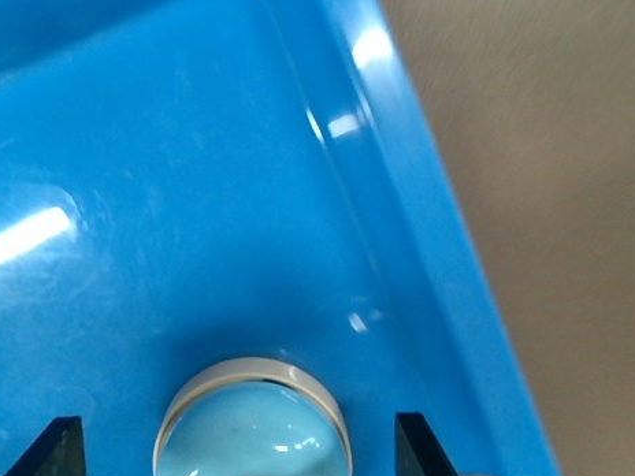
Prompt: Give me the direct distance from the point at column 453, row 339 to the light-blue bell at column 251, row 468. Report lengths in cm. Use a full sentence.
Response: The estimated distance from the light-blue bell at column 251, row 468 to the point at column 453, row 339 is 6.6 cm.

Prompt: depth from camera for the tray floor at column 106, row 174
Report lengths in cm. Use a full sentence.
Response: From the lens, the tray floor at column 106, row 174 is about 16.6 cm away.

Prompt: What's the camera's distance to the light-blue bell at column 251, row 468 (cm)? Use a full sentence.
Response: Relative to the camera, the light-blue bell at column 251, row 468 sits at a depth of 14.4 cm.

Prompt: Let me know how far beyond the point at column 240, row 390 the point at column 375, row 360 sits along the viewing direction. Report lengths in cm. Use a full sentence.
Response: The extra depth of the point at column 375, row 360 over the point at column 240, row 390 is 2.4 cm.

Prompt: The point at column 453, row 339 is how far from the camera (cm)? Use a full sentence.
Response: From where the picture was taken, the point at column 453, row 339 is about 15.2 cm away.

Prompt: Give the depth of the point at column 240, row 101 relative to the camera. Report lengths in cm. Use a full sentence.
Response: Looking through the camera, the point at column 240, row 101 is about 16.7 cm away.

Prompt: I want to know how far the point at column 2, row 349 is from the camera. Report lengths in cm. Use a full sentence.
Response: The photo places the point at column 2, row 349 at a depth of 17.1 cm.

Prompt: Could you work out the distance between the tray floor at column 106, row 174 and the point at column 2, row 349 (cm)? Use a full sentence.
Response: The Euclidean distance from the tray floor at column 106, row 174 to the point at column 2, row 349 measures 7.0 cm.

